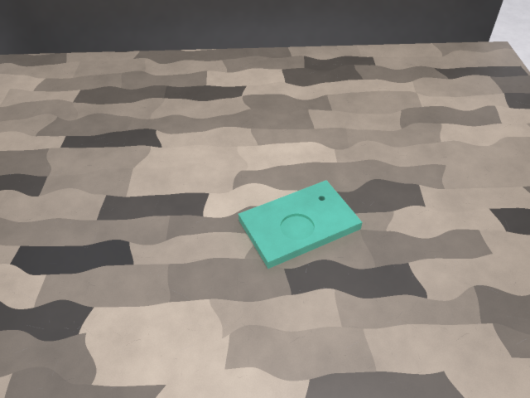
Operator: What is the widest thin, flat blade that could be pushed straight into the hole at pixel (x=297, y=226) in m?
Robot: About 0.040 metres.
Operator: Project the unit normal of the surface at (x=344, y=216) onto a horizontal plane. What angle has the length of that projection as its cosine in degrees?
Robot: About 90 degrees.
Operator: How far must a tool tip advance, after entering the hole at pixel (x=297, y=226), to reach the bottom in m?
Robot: About 0.005 metres.
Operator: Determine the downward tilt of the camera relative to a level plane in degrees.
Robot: About 47 degrees.
